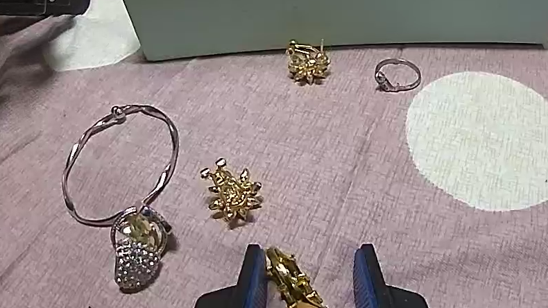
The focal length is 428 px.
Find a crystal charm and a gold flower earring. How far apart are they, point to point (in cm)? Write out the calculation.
Crystal charm: pixel (138, 265), depth ≈ 11.9 cm
Gold flower earring: pixel (233, 194), depth ≈ 13.8 cm
Gap across the image ≈ 3.4 cm
Depth gap = 13.8 - 11.9 = 1.9 cm
Distance = √(gap across the image² + depth gap²) = √(3.4² + 1.9²) = 3.9 cm
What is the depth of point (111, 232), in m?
0.12
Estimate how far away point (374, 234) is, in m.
0.13
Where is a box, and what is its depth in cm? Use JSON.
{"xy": [344, 6], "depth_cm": 17.1}
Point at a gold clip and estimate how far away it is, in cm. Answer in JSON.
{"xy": [297, 288], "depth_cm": 11.5}
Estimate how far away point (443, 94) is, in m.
0.17
